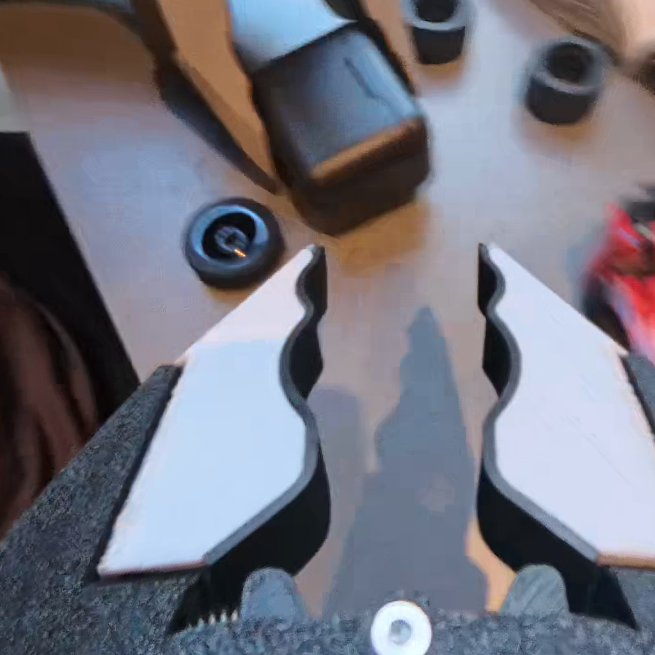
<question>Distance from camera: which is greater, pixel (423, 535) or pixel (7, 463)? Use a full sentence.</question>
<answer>Of pixel (423, 535) and pixel (7, 463), the more remote from the camera is pixel (7, 463).</answer>
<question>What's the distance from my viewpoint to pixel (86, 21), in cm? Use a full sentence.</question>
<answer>Looking through the camera, pixel (86, 21) is about 31.9 cm away.</answer>
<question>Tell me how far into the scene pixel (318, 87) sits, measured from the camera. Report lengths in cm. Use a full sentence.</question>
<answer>The depth of pixel (318, 87) is 21.7 cm.</answer>
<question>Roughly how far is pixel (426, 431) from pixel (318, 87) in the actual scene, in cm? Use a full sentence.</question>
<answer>A string stretched from pixel (426, 431) to pixel (318, 87) would measure 15.1 cm.</answer>
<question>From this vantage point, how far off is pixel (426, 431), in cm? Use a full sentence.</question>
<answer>From the lens, pixel (426, 431) is about 21.1 cm away.</answer>
